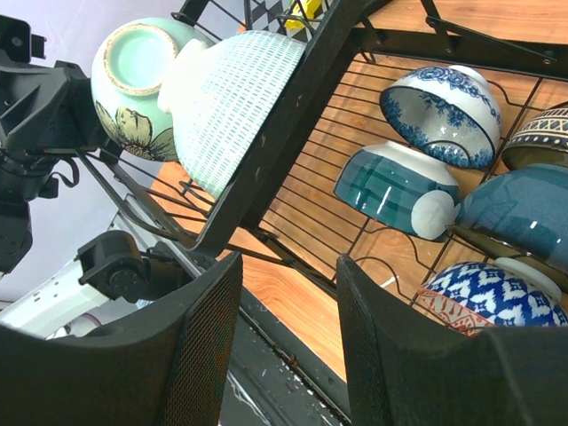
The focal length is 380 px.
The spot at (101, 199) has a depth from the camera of 0.83 meters.
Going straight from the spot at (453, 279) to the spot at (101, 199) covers 0.76 meters.
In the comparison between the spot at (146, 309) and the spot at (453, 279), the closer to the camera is the spot at (146, 309).
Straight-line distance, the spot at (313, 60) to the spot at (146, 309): 0.17 meters.
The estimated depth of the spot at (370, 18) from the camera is 0.54 meters.
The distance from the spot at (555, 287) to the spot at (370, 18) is 0.45 meters.
